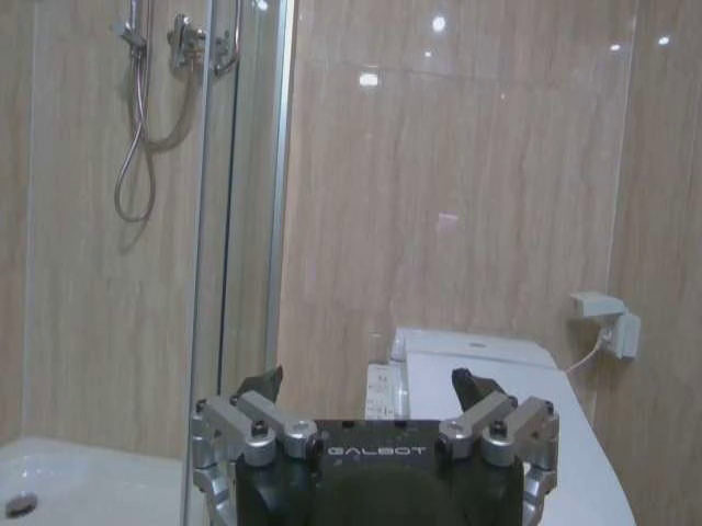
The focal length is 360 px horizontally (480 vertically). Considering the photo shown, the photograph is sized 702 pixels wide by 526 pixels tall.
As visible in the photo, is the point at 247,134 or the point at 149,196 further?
the point at 149,196

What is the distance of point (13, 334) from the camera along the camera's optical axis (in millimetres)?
1172

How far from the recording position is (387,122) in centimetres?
113.9

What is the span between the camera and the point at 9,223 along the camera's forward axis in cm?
114.8

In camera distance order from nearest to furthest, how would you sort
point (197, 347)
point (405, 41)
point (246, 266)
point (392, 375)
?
1. point (197, 347)
2. point (392, 375)
3. point (246, 266)
4. point (405, 41)

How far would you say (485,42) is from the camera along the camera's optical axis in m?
1.123

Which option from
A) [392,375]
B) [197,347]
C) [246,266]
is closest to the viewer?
[197,347]

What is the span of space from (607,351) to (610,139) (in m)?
0.502

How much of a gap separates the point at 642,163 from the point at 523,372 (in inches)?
24.77

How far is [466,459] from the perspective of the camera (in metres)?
0.132

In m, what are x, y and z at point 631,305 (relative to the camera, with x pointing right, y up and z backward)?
(0.804, -0.081, -1.031)

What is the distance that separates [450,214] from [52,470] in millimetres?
1394

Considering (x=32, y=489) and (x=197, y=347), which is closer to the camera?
(x=197, y=347)

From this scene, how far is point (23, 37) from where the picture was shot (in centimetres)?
113.6

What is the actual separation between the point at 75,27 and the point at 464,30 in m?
1.256

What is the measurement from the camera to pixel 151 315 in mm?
1180

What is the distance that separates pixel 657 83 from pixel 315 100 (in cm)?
99.7

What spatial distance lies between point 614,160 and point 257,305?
1.178 m

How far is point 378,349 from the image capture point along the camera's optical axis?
1.167 m

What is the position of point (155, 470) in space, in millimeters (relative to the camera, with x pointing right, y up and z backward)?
(-647, -491, -1142)

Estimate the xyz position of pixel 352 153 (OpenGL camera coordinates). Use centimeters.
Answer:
(-1.0, 27.6, -114.7)

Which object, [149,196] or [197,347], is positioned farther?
[149,196]

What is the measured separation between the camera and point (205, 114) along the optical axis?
2.287 ft
